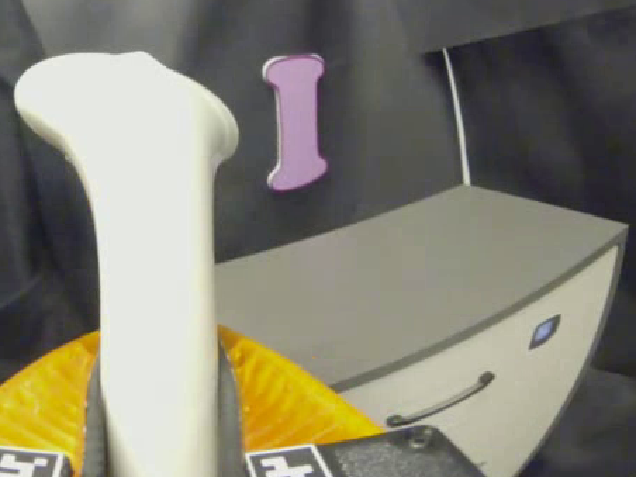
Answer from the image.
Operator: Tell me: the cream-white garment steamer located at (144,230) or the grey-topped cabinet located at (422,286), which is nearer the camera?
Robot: cream-white garment steamer
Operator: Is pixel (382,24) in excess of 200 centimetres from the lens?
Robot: No.
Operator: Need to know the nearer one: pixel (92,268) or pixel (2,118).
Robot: pixel (2,118)
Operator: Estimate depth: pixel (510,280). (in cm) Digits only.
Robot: 43.9
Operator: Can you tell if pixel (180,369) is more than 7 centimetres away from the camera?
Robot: Yes.
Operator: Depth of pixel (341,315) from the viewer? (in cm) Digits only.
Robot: 45.1
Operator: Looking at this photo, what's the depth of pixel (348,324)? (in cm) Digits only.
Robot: 43.4
